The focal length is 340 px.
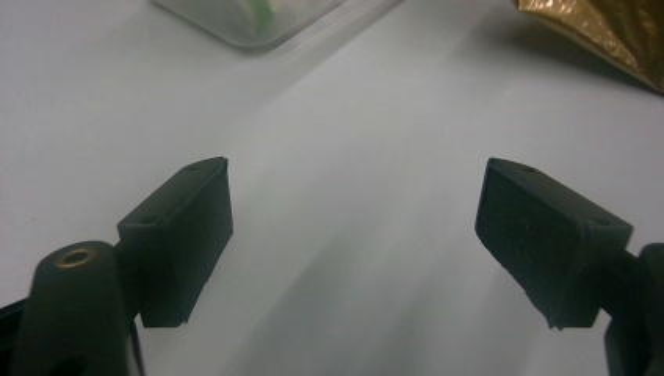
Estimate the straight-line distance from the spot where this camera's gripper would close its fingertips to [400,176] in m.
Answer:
0.046

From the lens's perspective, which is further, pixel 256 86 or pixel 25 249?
pixel 256 86

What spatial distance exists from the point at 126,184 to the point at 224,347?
89mm

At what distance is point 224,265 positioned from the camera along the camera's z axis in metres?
0.130

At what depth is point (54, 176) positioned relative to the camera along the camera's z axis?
157 millimetres

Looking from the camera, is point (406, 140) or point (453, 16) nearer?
point (406, 140)

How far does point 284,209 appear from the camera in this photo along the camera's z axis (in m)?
0.143

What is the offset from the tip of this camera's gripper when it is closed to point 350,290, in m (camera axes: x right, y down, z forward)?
(-0.004, 0.031, 0.010)

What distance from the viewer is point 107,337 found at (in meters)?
0.053

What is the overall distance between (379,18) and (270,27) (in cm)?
7.9

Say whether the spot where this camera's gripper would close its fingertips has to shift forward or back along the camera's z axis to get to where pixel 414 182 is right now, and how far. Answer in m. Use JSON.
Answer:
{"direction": "forward", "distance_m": 0.038}

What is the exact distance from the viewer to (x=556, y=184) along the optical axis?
0.083 metres

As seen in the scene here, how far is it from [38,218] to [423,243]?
6.37 inches

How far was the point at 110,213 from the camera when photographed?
144mm

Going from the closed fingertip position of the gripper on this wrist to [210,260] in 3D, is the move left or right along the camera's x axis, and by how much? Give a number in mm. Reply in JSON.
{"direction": "left", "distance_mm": 43}

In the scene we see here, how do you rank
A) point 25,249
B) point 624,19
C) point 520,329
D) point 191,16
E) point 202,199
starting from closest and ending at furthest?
point 202,199
point 520,329
point 25,249
point 624,19
point 191,16

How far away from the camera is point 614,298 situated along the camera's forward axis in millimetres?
66

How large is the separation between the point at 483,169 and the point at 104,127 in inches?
7.43

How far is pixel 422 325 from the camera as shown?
11.5cm

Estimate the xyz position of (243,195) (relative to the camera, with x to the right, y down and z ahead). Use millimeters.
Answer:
(-38, 3, 148)

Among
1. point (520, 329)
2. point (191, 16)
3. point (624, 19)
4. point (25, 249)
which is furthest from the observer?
point (191, 16)

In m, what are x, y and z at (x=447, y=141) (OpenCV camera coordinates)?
(0.056, -0.022, 0.163)

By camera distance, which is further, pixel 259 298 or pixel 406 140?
pixel 406 140

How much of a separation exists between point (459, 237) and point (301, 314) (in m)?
0.068

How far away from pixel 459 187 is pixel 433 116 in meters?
0.044

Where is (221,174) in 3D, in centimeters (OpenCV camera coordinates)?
(-3.1, -0.4, 9.8)

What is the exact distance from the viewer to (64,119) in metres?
0.178
